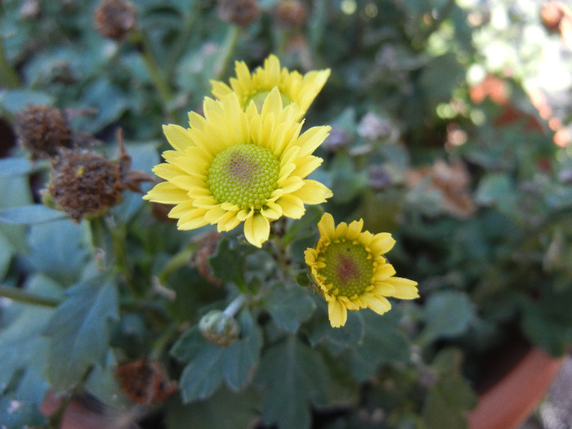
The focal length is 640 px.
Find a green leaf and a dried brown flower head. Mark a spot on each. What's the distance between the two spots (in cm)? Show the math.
Green leaf: pixel (80, 331), depth ≈ 15.8 cm
Dried brown flower head: pixel (84, 184), depth ≈ 14.7 cm
Difference across the image ≈ 3.6 cm
Depth difference = 15.8 − 14.7 = 1.1 cm
Straight-line distance = √(difference across the image² + depth difference²) = √(3.6² + 1.1²) = 3.8 cm
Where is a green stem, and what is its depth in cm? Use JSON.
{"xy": [155, 73], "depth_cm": 21.3}
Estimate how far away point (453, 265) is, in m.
0.240
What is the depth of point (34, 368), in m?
0.170
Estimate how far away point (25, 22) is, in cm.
25.8
